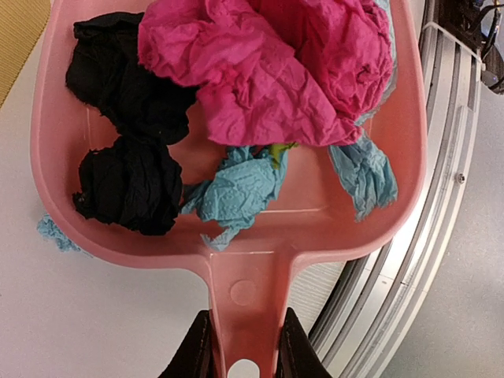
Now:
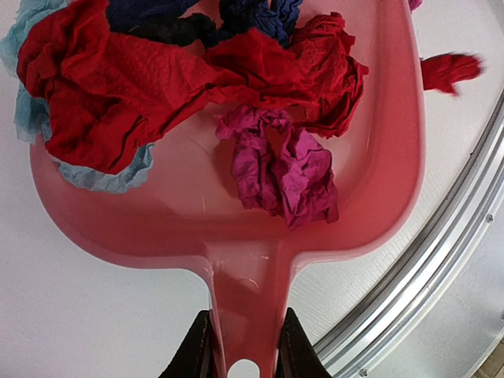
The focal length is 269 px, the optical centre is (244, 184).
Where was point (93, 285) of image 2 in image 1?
[85, 338]
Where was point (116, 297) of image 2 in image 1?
[101, 345]
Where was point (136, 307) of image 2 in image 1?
[117, 351]
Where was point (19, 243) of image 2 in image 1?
[35, 317]
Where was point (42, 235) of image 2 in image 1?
[46, 308]
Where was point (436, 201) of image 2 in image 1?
hidden
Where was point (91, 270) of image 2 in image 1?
[80, 327]
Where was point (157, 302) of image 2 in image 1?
[128, 344]
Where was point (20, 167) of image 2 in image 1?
[22, 265]
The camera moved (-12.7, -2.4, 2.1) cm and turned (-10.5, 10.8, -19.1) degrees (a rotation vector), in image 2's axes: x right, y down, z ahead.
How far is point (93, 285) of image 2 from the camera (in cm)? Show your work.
Same point in image 1: (85, 338)
Lens distortion: too large to triangulate
Depth ≈ 17.7 cm
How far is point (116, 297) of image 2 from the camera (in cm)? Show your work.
Same point in image 1: (101, 345)
Lens distortion: too large to triangulate
Depth ≈ 18.2 cm
